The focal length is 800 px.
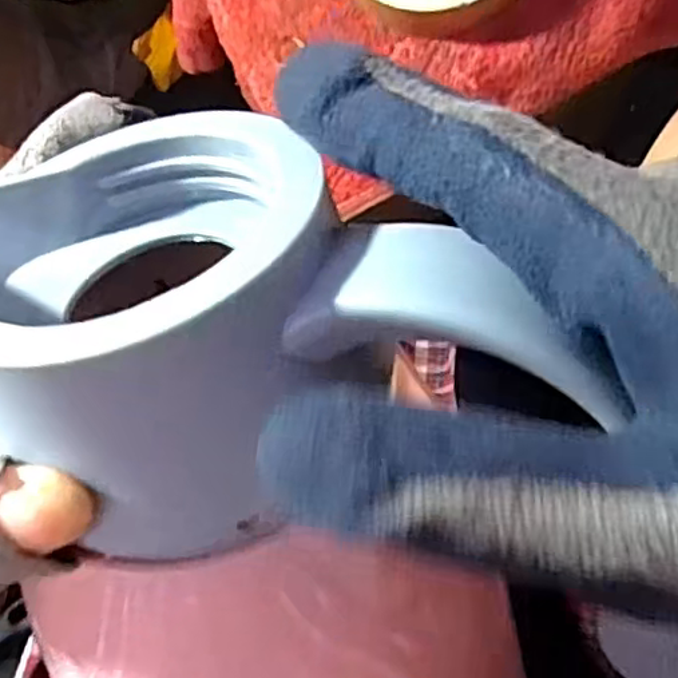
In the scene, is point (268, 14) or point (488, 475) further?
point (268, 14)

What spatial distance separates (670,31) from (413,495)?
355 mm

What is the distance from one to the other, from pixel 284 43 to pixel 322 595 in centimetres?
29.4

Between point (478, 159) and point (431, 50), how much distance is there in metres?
0.285

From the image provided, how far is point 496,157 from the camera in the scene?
0.422ft

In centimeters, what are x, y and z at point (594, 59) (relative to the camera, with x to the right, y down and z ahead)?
(12.0, -13.2, 38.1)

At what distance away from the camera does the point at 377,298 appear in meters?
0.140

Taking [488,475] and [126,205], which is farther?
[126,205]

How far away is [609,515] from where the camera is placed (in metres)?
0.113

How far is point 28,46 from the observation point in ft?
2.273

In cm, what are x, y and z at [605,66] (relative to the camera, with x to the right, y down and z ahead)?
(12.6, -13.0, 38.3)

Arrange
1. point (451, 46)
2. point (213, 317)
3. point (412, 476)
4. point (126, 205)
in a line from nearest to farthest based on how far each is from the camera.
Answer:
point (412, 476), point (213, 317), point (126, 205), point (451, 46)

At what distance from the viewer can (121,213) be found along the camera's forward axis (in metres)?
0.195

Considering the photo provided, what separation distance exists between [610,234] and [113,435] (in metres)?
0.089

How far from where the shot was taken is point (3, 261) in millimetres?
192

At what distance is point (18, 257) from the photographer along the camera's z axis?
0.194m

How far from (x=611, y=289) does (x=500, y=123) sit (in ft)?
0.111

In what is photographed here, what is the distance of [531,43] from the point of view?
379mm

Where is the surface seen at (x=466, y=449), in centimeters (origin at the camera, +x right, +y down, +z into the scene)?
(1.8, 1.6, 11.4)

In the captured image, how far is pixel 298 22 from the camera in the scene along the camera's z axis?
1.323 ft

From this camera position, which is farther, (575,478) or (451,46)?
(451,46)

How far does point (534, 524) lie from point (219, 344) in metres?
0.058

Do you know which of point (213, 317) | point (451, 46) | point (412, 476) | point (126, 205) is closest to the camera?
point (412, 476)
